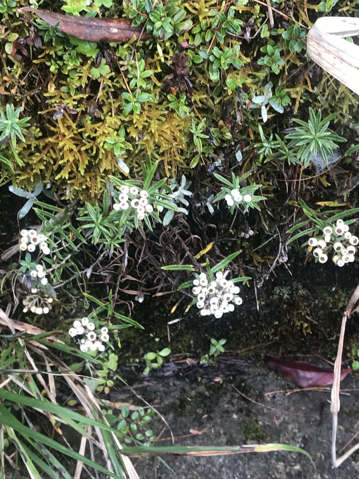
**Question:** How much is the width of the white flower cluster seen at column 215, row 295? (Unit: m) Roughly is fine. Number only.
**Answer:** 0.04

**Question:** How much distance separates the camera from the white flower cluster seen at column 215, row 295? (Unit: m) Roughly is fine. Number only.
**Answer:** 0.32

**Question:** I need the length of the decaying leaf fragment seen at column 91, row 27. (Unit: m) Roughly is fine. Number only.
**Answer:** 0.10

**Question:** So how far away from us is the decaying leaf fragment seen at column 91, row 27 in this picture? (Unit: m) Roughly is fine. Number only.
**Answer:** 0.28

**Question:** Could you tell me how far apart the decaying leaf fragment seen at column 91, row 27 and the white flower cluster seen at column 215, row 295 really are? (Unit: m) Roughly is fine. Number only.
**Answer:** 0.22

